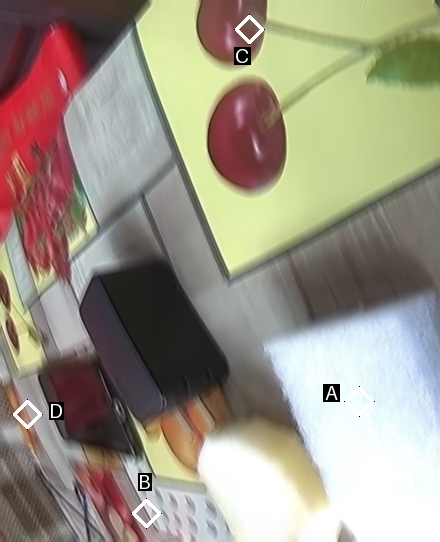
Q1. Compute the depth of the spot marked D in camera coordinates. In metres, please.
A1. Roughly 0.504 m.

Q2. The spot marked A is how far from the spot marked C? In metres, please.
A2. ~0.128 m

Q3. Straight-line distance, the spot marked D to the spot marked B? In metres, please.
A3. Approximately 0.258 m.

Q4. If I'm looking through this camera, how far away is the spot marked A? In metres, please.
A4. 0.118 m, roughly.

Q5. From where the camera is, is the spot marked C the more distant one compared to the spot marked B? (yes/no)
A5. no

